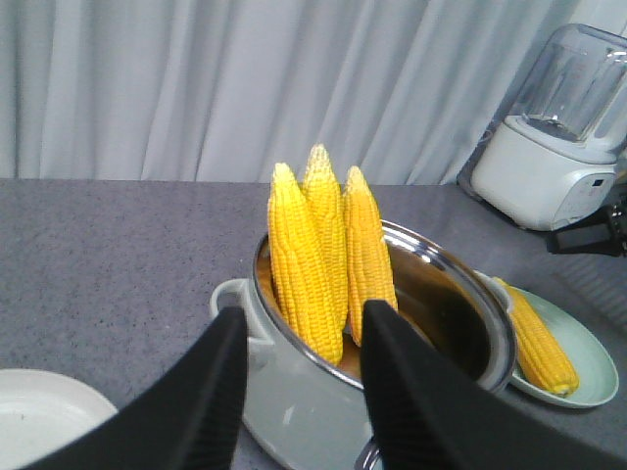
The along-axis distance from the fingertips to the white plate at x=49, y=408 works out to 204mm.
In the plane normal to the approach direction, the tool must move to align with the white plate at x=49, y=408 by 196mm left and 211mm down.
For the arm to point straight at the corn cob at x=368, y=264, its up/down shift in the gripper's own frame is 144mm down.
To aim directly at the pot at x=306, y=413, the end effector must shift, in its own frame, down.
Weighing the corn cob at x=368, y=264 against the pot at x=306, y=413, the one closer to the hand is the pot.
